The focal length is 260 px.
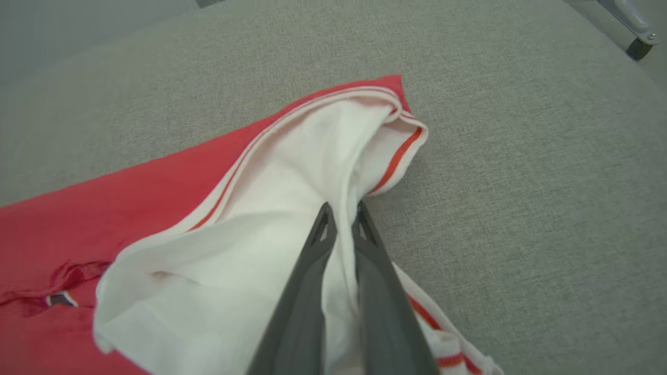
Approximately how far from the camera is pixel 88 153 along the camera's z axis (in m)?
0.203

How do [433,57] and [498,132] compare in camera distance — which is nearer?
[498,132]

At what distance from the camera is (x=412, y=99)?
18.2 cm

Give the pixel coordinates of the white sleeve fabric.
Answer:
(291, 208)

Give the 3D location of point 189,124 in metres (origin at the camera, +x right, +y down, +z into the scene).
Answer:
(-0.113, -0.048, 0.200)

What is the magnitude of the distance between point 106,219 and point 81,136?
0.107 metres

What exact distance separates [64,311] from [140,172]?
0.095 metres

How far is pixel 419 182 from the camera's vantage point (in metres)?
0.154

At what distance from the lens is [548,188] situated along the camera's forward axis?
0.475 feet

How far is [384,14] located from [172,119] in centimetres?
20.8

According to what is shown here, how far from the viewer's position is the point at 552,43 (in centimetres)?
19.7

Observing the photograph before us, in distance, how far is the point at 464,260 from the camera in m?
0.133

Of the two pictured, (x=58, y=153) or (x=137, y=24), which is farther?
(x=137, y=24)

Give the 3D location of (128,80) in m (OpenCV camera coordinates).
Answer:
(-0.200, -0.103, 0.243)

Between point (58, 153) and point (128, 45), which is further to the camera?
point (128, 45)

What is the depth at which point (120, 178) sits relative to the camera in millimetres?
181

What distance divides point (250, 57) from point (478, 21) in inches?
7.94

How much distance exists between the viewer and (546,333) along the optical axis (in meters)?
0.114
